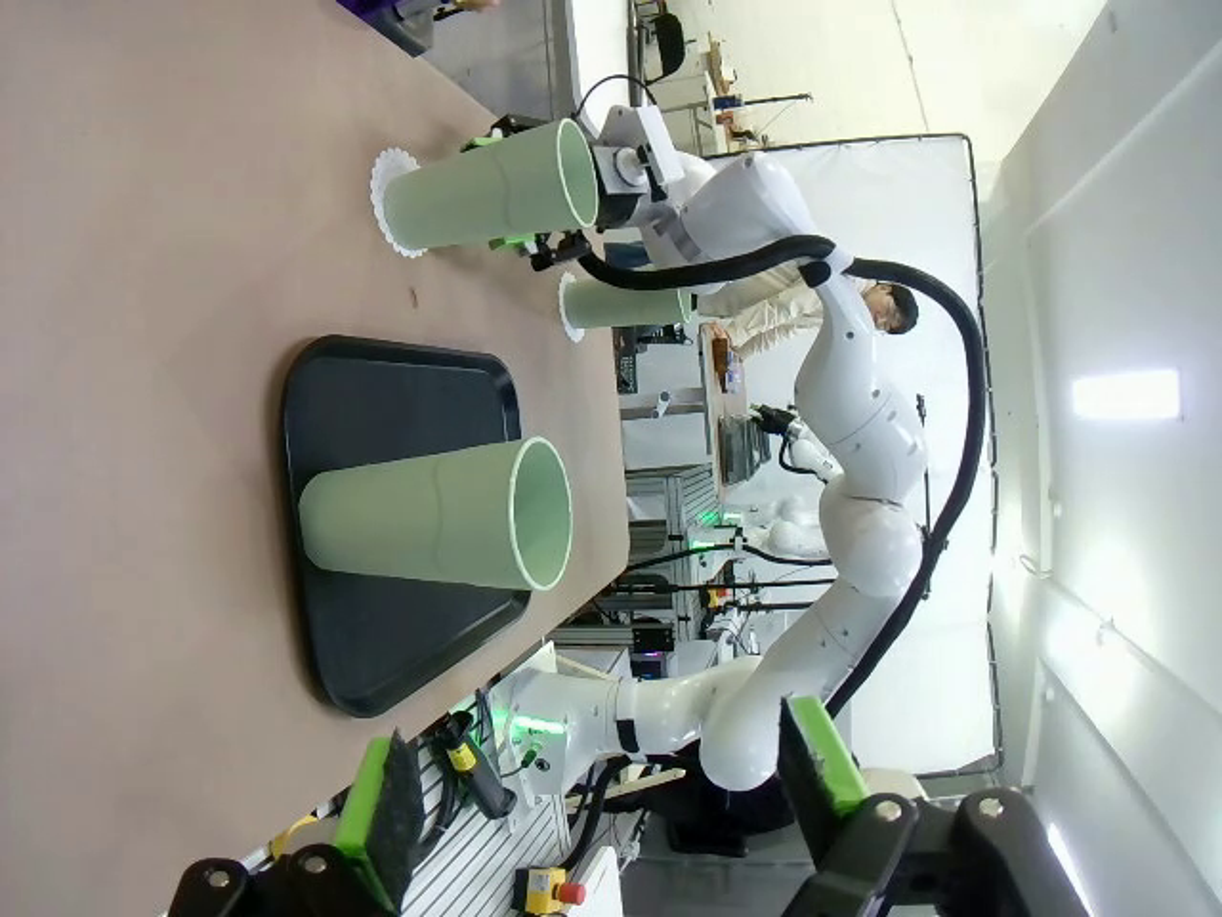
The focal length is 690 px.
Query: How long would the cup located at (482, 514) be if I held it up to a ruler? (in m) Use a full sentence.
Result: The actual length of the cup located at (482, 514) is close to 0.170 m.
Query: For a 0.03 m opening, is the cup located at (482, 514) narrow enough?
Result: No
Query: the black tray located at (363, 402) vs the cup located at (482, 514), which is further away
Use a full sentence.
Result: Of the black tray located at (363, 402) and the cup located at (482, 514), the one sitting further away is the black tray.
